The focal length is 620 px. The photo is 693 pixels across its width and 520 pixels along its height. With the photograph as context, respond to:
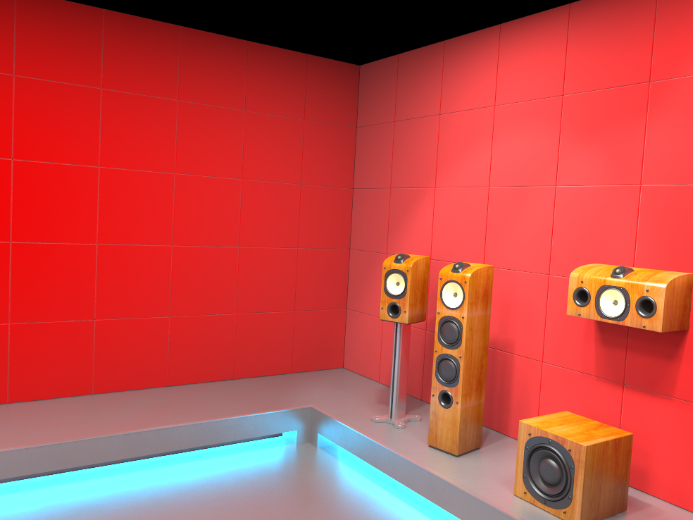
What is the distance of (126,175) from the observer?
163 inches

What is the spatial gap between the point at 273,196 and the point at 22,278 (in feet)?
5.93

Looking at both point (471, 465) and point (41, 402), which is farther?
point (41, 402)

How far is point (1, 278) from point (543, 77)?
3.43 m

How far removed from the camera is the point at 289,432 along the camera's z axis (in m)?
4.19

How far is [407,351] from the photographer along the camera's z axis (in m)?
3.93

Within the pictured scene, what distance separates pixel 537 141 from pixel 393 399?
1.77 meters

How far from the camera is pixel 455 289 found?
11.2ft

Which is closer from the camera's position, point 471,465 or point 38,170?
point 471,465

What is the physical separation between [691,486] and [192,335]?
125 inches

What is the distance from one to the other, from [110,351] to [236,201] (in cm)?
136

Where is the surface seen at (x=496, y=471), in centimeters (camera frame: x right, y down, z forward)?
(77, 109, 323)

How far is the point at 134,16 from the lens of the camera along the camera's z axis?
13.3 ft

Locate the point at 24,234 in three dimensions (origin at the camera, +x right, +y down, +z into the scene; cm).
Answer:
(-198, -16, 382)

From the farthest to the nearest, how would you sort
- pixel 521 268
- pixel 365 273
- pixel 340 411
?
pixel 365 273 > pixel 340 411 > pixel 521 268

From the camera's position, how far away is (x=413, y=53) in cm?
453

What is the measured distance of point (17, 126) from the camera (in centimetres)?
375

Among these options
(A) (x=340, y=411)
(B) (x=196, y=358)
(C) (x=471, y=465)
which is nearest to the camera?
(C) (x=471, y=465)

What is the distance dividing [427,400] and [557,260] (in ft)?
4.78

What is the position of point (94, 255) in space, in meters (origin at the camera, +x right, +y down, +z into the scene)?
(-1.65, -0.03, 4.06)

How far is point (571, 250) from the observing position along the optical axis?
134 inches

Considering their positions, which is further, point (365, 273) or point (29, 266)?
point (365, 273)

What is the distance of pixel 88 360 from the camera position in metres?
4.09
